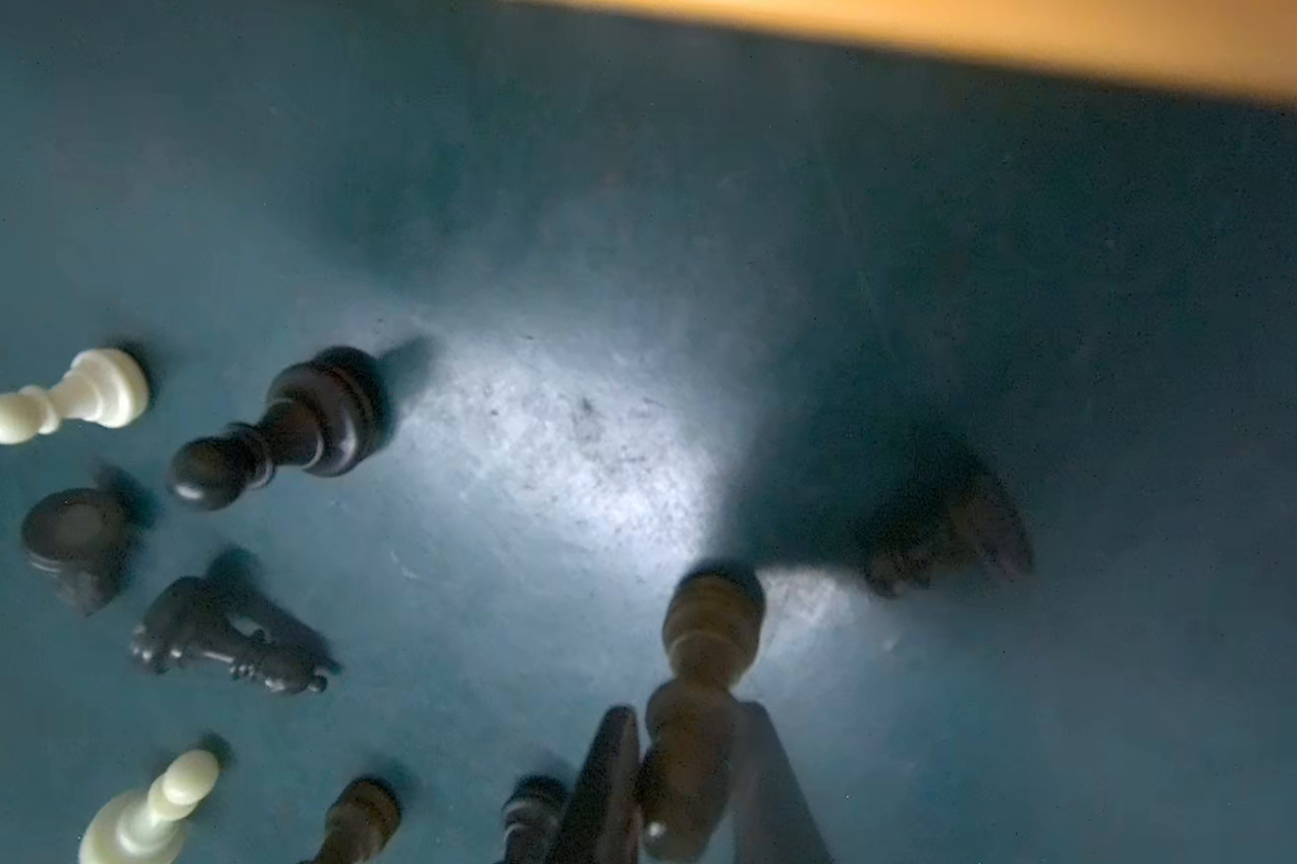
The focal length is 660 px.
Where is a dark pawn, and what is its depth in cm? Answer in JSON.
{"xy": [315, 431], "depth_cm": 12.0}
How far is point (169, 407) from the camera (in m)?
0.15
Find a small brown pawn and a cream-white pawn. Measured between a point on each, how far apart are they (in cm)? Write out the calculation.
Small brown pawn: at (715, 616), depth ≈ 11.3 cm
Cream-white pawn: at (99, 395), depth ≈ 13.6 cm
Offset across the image ≈ 13.0 cm
Depth offset = 13.6 - 11.3 = 2.3 cm
Total distance = sqrt(offset across the image^2 + depth offset^2) = sqrt(13.0^2 + 2.3^2) = 13.2 cm
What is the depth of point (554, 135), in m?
0.11
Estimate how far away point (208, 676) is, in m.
0.17
